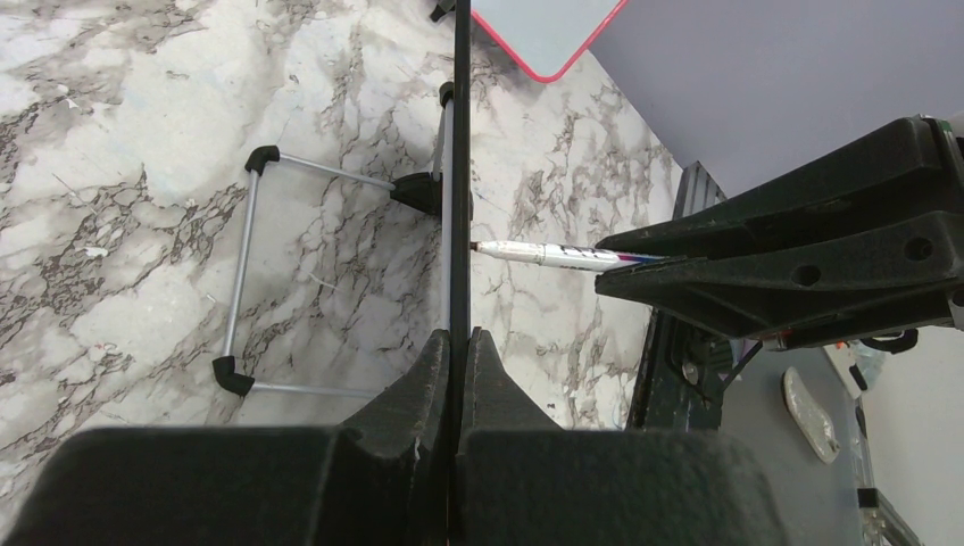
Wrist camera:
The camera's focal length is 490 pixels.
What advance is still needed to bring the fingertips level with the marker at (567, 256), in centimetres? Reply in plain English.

Along where the gripper points, the separation between its tips and the marker at (567, 256) is 6.1 centimetres.

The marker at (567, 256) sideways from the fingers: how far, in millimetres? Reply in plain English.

Centering the tool tip on the marker at (567, 256) calls for a sideways translation of 42 millimetres right.

